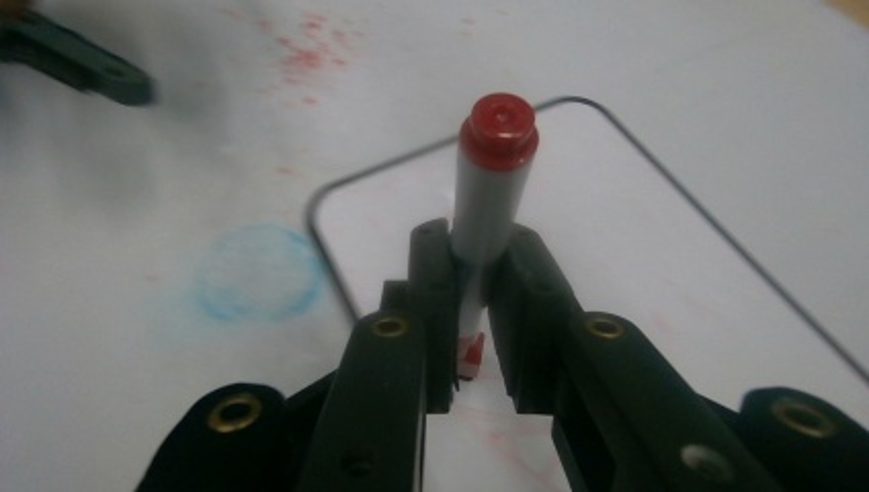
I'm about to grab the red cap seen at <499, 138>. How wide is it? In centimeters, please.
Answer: 1.1 cm
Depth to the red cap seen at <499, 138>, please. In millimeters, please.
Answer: 67 mm
